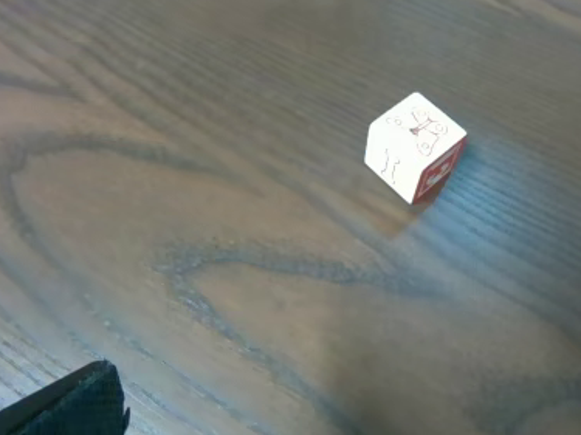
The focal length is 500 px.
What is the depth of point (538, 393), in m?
0.192
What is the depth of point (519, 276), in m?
0.215
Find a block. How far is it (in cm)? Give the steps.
Position in the image: (417, 140)
Endpoints: (383, 179), (444, 113)
Size in the image = √((444 − 383)² + (179 − 113)²) = 90 px
Actual size ≈ 3.9 cm
Distance = focal length × actual size / size in the image = 500 × 3.9 / 90 = 21.7 cm
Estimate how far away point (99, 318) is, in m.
0.194
